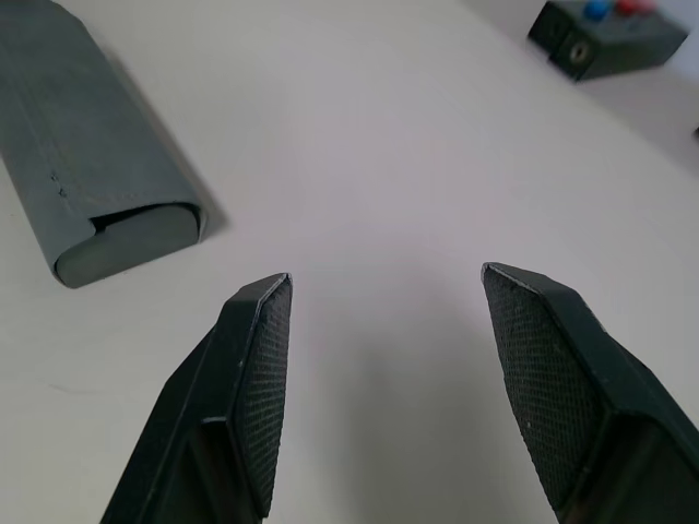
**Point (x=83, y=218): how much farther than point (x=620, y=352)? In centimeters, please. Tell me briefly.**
The depth gap between point (x=620, y=352) and the farther point (x=83, y=218) is 10.2 centimeters.

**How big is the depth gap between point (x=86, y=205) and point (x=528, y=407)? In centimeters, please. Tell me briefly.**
Subtracting the depth of point (x=528, y=407) from that of point (x=86, y=205) gives 9.0 centimeters.

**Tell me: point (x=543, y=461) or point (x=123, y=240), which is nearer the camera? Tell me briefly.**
Of the two, point (x=543, y=461) and point (x=123, y=240), the one nearest the camera is point (x=543, y=461).

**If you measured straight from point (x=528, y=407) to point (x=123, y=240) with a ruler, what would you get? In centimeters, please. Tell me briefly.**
As the crow flies, point (x=528, y=407) to point (x=123, y=240) is 16.8 centimeters.

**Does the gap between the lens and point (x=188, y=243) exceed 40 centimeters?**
no

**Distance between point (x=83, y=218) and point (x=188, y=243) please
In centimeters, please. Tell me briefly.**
Measured point to point, point (x=83, y=218) and point (x=188, y=243) are 4.9 centimeters apart.

